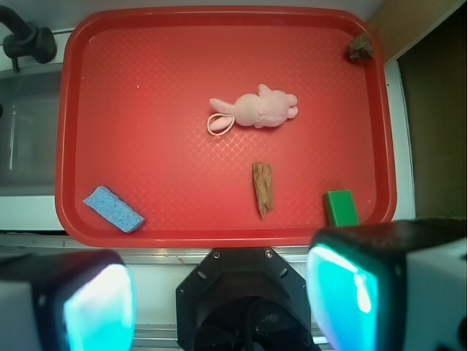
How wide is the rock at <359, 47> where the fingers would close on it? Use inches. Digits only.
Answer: 1.2
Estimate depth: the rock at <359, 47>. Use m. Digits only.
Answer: 0.289
